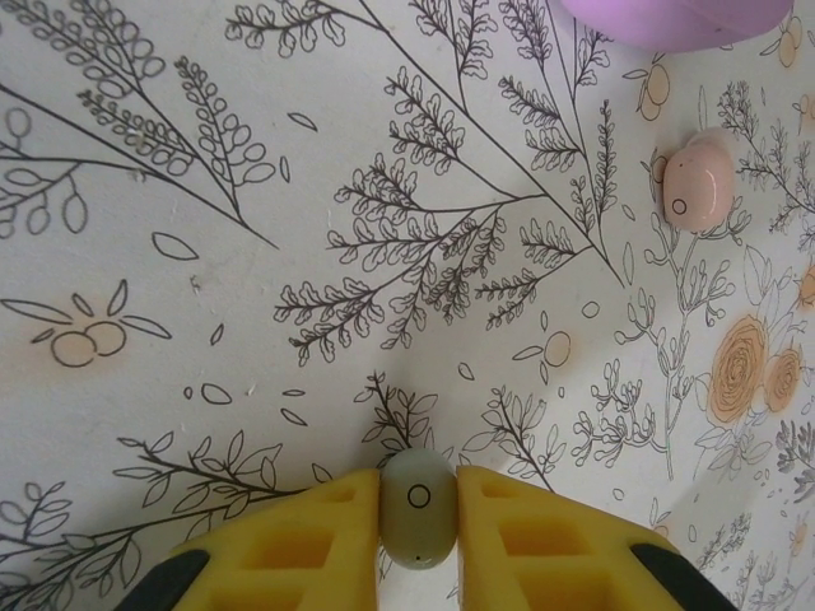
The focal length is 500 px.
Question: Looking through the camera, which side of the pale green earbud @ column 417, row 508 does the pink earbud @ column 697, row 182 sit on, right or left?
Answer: Right

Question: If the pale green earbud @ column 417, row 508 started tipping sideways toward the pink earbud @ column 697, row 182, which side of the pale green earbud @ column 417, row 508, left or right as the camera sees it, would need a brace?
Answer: Right

